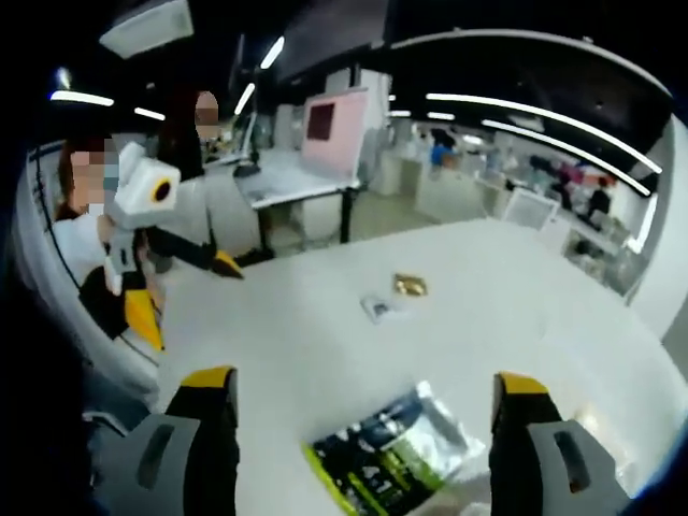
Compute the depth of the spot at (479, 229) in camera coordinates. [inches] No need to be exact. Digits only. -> 29
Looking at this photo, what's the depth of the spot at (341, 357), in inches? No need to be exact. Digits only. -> 11
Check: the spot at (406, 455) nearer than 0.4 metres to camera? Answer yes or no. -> yes
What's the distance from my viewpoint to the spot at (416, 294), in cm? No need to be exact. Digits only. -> 40
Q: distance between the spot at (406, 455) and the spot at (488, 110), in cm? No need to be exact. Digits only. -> 459
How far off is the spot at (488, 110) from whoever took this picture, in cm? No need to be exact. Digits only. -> 282
